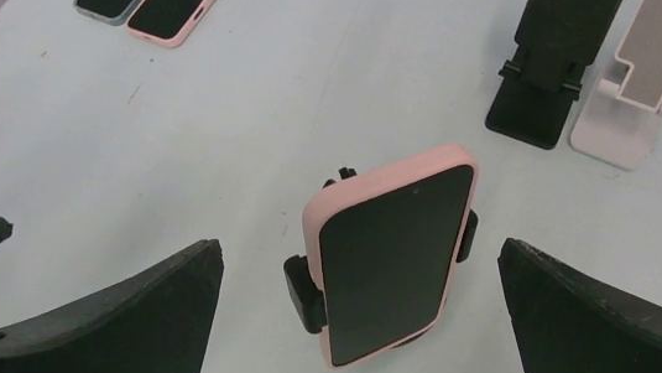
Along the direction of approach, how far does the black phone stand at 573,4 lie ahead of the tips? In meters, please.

Approx. 0.28 m

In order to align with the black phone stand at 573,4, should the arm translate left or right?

Right

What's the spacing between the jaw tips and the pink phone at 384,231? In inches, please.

Approx. 2 in

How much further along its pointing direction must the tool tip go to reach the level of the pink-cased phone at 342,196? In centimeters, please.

Approx. 3 cm

